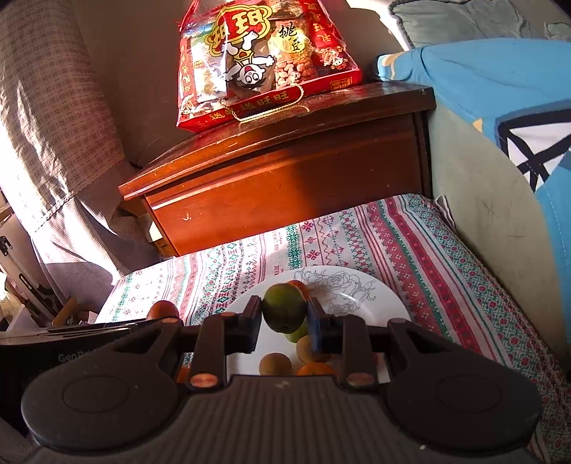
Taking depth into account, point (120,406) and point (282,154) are 34.5 cm apart.
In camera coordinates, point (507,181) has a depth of 16.8 cm.
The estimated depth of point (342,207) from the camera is 38.8 cm.
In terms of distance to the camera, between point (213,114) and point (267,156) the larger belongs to point (213,114).
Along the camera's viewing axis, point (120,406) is 4.1 cm out.
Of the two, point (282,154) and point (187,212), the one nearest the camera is point (282,154).
